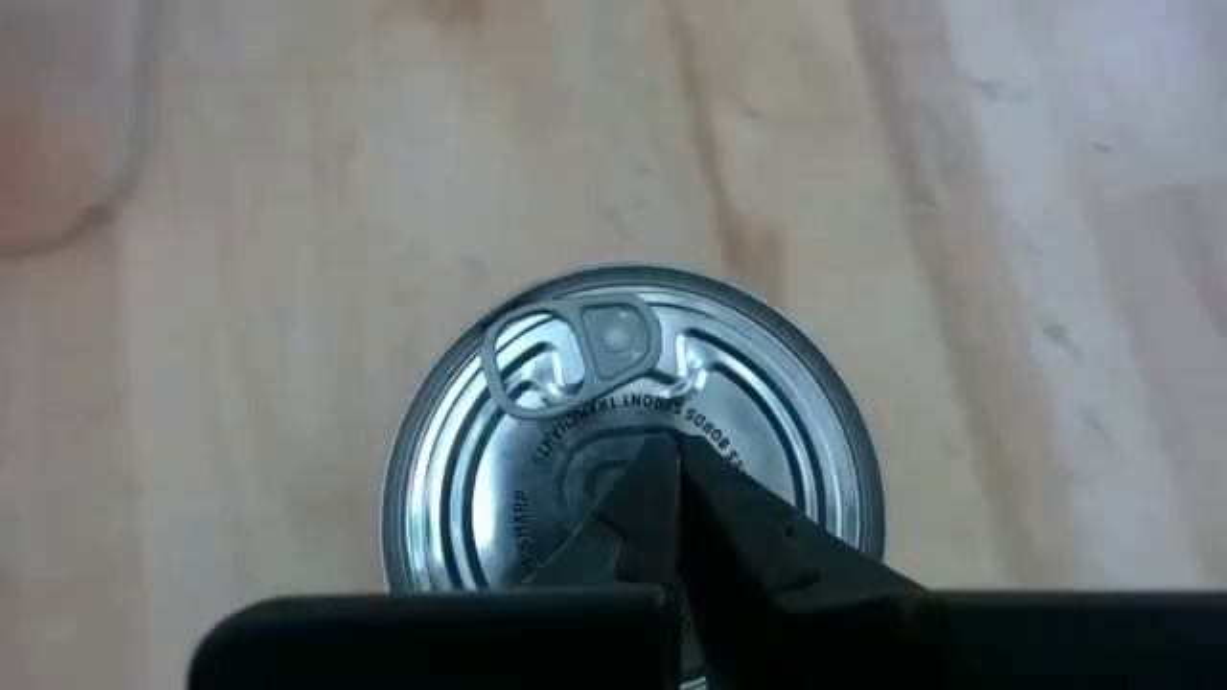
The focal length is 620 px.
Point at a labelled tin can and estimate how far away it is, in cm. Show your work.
Position in the image: (518, 441)
Edges: (396, 439), (853, 402)
Size in pixels = √((853 − 396)² + (439 − 402)²) = 458 px
Actual size ≈ 8.8 cm
Distance from the camera = focal length × actual size ÷ size in pixels = 620 × 8.8 ÷ 458 = 11.9 cm
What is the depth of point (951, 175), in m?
0.152
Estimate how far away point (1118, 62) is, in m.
0.154
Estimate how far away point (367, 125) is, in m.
0.140
